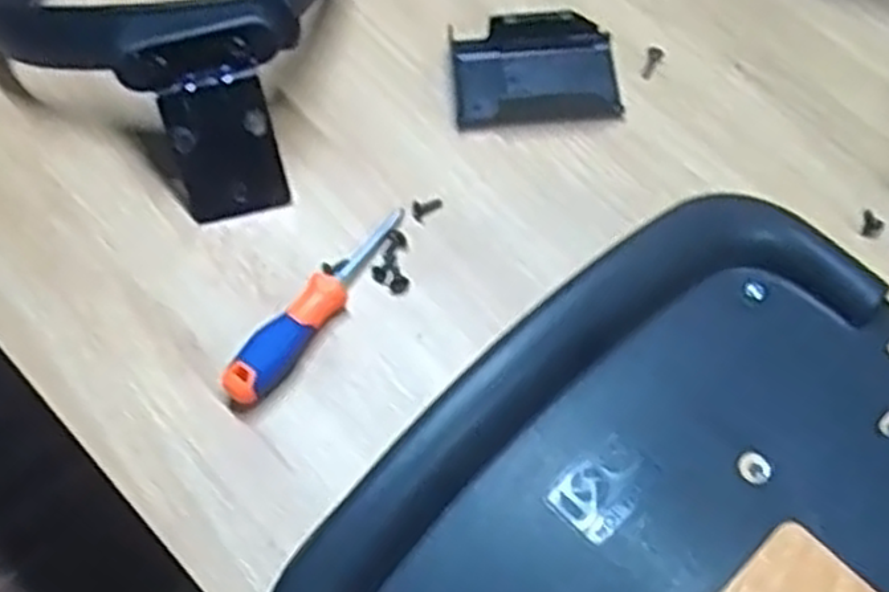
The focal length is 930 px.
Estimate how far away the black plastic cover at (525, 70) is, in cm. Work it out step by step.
Edge pixels: (451, 76), (614, 63)
Actual span parallel to the image plane ~ 12.5 cm
Span in the image = sqrt((614 - 451)**2 + (76 - 63)**2) = 164 px
Depth = focal length * actual span / span in the image = 930 * 12.5 / 164 = 70.9 cm
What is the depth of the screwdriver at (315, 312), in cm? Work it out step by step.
Edge pixels: (406, 211), (227, 398)
Actual span parallel to the image plane ~ 17.9 cm
Span in the image = sqrt((406 - 227)**2 + (398 - 211)**2) = 259 px
Depth = focal length * actual span / span in the image = 930 * 17.9 / 259 = 64.3 cm
